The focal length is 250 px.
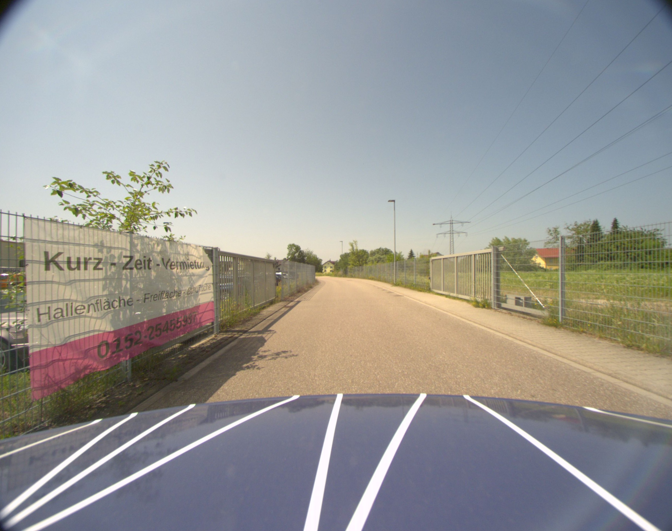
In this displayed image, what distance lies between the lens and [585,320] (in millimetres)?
5577

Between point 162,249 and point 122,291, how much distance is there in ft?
3.70

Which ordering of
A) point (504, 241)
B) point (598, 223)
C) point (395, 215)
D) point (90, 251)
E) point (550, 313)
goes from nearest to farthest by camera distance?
1. point (90, 251)
2. point (550, 313)
3. point (395, 215)
4. point (504, 241)
5. point (598, 223)

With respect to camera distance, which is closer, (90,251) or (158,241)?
(90,251)

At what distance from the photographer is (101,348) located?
3.03m

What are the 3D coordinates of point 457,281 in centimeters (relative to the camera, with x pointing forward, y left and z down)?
(1120, -559, 75)

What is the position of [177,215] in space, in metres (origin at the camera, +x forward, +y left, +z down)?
(4.16, 2.63, -0.82)

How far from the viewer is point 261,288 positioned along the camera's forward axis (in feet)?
33.5

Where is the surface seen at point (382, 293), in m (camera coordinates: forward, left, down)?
(15.97, -3.04, 1.80)

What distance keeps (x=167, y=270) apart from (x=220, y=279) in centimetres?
242

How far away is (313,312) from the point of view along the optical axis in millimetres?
9654

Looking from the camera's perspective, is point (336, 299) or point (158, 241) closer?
point (158, 241)

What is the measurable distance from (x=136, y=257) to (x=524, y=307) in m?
9.05

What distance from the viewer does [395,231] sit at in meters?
21.9

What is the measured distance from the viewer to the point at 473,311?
8411 mm

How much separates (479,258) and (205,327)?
939 centimetres

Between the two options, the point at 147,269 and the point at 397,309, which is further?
the point at 397,309

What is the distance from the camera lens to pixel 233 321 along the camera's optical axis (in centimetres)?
706

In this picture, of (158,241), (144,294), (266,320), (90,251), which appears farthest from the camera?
(266,320)

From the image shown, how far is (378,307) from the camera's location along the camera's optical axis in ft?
33.4

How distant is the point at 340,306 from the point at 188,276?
23.0ft

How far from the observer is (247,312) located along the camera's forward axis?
8.14 metres

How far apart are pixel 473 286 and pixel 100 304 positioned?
1037 centimetres
